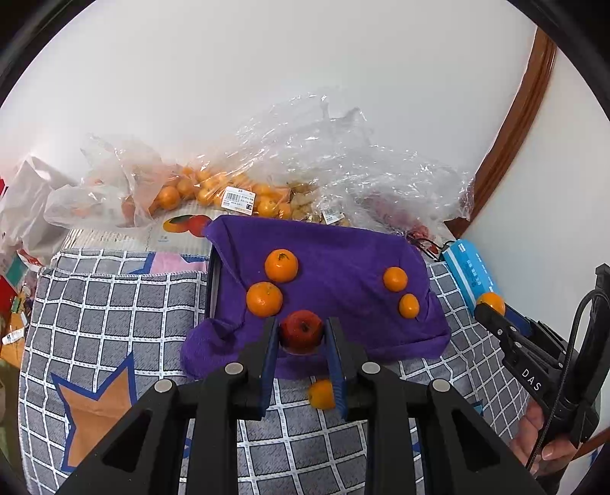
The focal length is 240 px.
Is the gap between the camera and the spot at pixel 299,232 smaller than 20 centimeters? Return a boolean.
false

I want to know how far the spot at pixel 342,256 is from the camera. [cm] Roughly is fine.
37 centimeters.

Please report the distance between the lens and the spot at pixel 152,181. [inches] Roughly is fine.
The spot at pixel 152,181 sits about 11 inches away.

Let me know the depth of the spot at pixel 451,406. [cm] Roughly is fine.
Roughly 5 centimeters.

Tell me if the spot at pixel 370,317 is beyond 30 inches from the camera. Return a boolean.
false

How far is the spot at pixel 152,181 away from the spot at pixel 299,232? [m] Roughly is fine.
Roughly 0.23 meters.

